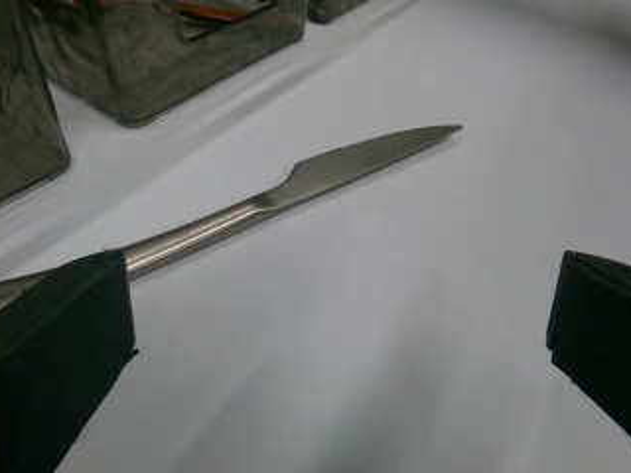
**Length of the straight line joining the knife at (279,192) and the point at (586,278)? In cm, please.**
Approximately 12.9 centimeters.

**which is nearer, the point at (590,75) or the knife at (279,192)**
That's the knife at (279,192).

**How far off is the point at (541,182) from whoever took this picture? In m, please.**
It's roughly 0.223 meters from the lens.

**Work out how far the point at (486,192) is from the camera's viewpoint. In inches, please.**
8.3 inches, roughly.

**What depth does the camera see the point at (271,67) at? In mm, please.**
The camera is 260 millimeters from the point at (271,67).

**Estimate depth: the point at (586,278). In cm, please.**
Maybe 7.5 centimeters.

